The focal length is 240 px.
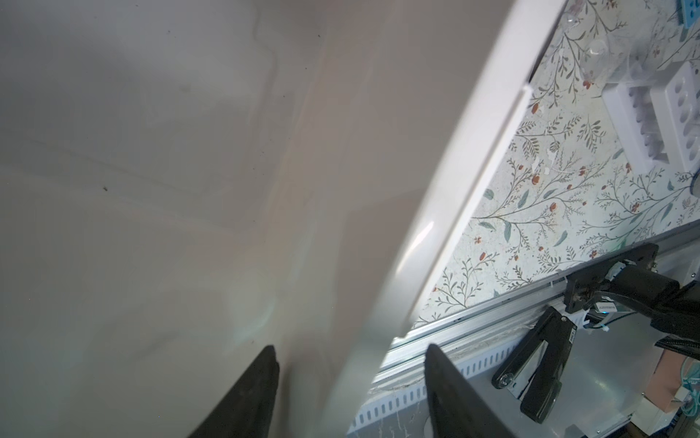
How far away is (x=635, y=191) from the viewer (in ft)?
1.225

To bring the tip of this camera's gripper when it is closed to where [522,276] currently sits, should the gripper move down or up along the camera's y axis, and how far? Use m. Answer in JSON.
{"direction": "down", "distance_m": 0.026}

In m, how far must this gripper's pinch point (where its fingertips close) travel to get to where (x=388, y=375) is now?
0.280

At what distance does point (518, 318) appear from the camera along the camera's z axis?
0.381 m

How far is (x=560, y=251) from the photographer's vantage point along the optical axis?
0.363m

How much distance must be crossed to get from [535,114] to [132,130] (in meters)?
0.382

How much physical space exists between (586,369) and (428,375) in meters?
0.658

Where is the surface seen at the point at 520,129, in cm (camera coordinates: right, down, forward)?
(19.1, -9.3, 27.5)

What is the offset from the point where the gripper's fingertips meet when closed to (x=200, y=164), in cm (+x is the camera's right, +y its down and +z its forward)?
(-11.6, -9.1, 9.7)

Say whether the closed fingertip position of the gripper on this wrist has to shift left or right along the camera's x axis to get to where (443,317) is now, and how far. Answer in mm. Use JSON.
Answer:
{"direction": "right", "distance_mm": 125}

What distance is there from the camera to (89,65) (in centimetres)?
16.3

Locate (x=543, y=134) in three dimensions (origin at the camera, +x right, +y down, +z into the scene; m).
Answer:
(0.225, -0.092, 0.287)

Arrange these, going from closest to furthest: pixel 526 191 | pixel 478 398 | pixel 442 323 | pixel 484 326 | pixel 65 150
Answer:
pixel 478 398 < pixel 65 150 < pixel 526 191 < pixel 442 323 < pixel 484 326

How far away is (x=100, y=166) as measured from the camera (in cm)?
18.0

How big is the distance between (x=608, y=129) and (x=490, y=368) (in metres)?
0.362

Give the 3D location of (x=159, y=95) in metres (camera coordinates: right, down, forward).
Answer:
(-0.138, -0.083, 0.177)

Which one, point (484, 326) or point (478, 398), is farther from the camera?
point (484, 326)

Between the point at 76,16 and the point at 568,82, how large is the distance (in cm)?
43.5

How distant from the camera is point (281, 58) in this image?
0.184 meters

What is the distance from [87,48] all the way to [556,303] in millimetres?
610

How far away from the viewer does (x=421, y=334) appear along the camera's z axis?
32.5cm

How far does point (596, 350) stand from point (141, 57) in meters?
0.795

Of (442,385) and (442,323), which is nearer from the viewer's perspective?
(442,385)

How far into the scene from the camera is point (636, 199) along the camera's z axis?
37.9 cm

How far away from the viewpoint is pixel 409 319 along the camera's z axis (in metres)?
0.065

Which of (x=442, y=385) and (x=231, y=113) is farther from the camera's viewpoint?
(x=231, y=113)

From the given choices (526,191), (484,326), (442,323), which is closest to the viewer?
(526,191)
